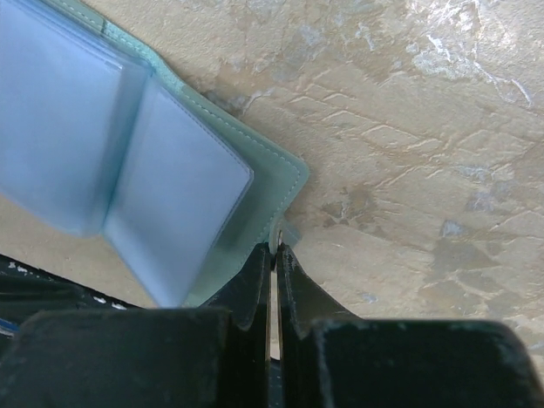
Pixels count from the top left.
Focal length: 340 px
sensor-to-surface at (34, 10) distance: 0.128 m
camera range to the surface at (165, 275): 0.151 m
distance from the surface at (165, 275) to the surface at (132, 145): 0.057 m
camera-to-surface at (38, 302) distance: 0.229 m
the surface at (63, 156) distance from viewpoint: 0.149 m
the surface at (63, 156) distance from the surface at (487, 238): 0.187 m
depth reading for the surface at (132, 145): 0.143 m
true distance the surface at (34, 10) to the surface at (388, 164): 0.146 m
